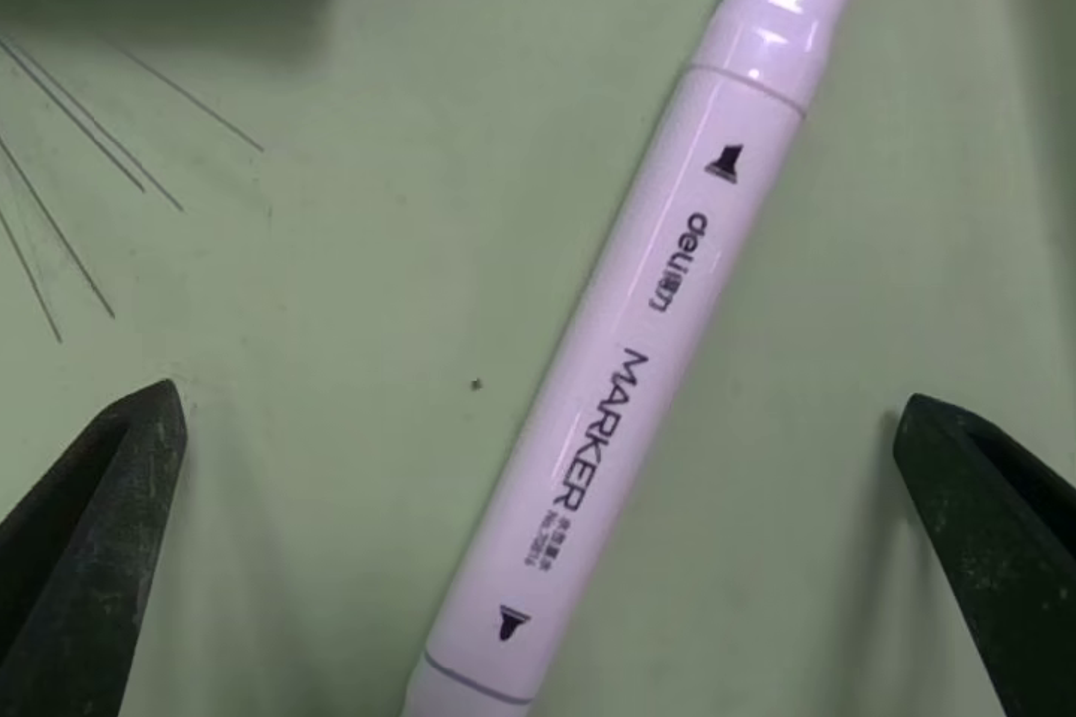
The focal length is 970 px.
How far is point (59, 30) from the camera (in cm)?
13.1
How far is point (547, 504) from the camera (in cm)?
11.8
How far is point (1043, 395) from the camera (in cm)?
12.8
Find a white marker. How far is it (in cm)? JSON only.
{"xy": [752, 76], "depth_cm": 11.0}
